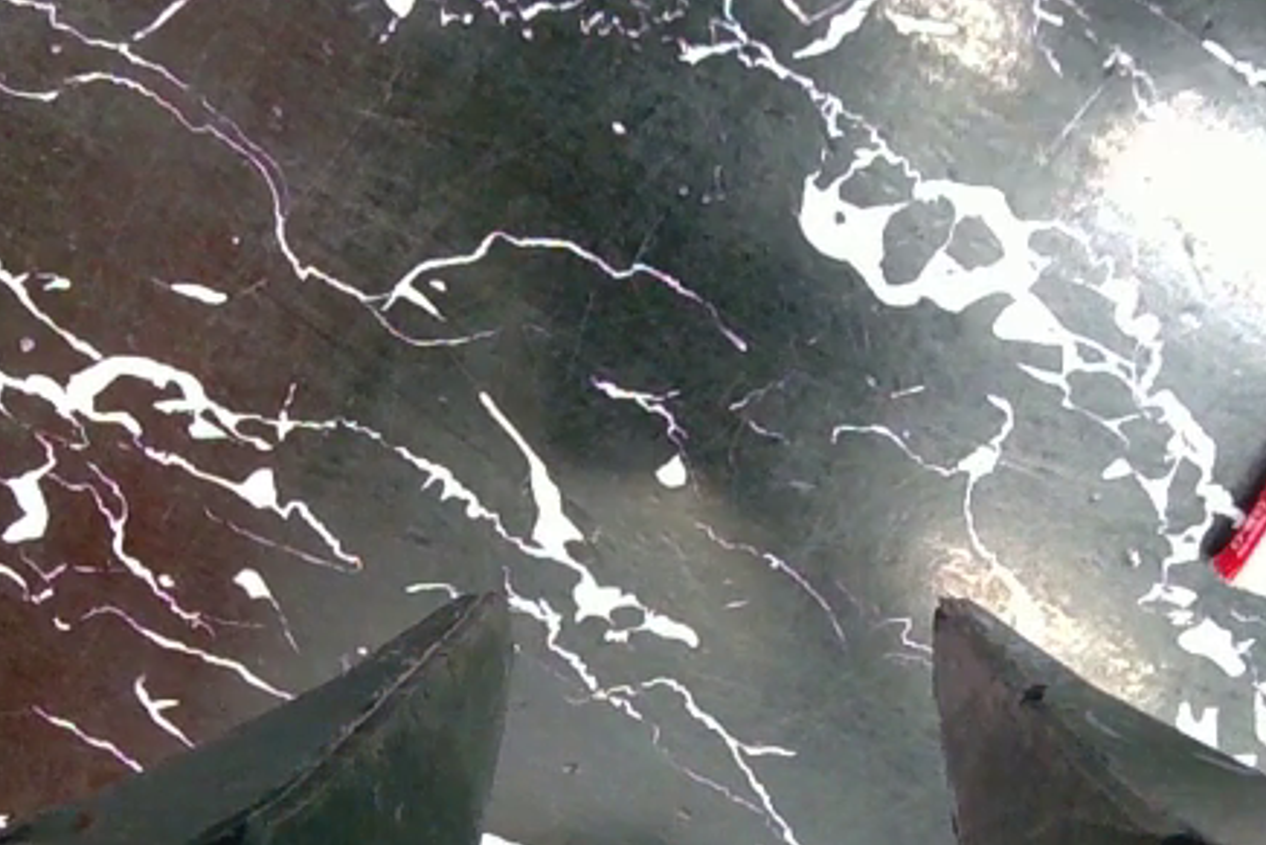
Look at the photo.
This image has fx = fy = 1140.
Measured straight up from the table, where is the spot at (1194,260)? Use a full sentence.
Relative to the table, the height of the spot at (1194,260) is 0.0 cm.
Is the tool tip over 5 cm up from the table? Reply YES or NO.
YES
